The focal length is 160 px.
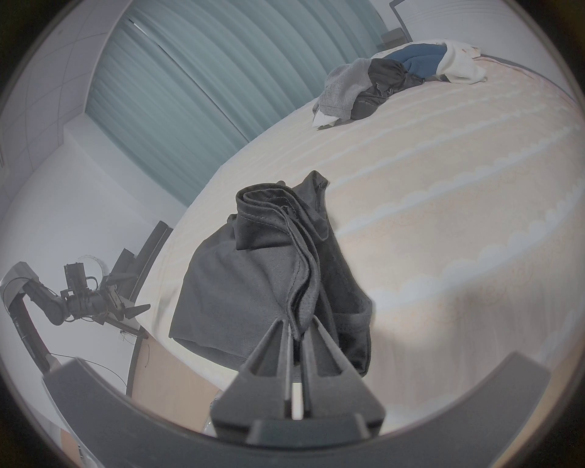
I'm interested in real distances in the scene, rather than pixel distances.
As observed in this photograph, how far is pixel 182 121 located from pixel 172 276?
183.3cm

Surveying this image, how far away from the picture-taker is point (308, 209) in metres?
0.150

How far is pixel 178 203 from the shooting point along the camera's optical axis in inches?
86.59

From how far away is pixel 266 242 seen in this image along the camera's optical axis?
0.516ft

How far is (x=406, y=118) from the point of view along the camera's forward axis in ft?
0.622

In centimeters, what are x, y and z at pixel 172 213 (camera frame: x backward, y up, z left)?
(-208.6, 32.7, 186.9)

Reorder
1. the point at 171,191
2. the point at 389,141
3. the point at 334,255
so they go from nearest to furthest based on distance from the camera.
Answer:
the point at 334,255, the point at 389,141, the point at 171,191

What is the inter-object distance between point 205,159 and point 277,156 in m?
1.751

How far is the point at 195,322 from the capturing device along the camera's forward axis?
16.2 centimetres

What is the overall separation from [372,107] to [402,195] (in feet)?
0.913

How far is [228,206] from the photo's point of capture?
1.365 ft

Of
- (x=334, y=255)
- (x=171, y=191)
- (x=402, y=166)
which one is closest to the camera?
(x=334, y=255)

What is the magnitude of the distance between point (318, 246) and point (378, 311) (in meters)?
0.069

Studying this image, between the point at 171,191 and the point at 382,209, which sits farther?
the point at 171,191

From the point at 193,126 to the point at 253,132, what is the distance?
2.298ft

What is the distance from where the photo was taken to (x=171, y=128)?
131.9cm

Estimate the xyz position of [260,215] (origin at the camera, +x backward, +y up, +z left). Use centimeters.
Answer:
(-14.3, 1.7, 2.9)

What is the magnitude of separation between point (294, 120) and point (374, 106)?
544 mm

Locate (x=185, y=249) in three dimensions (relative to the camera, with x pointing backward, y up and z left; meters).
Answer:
(-0.444, -0.049, 0.340)

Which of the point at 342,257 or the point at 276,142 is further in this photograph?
the point at 276,142

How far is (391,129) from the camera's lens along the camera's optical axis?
196mm

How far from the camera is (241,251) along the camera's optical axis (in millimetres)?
180

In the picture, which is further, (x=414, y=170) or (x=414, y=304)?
(x=414, y=170)
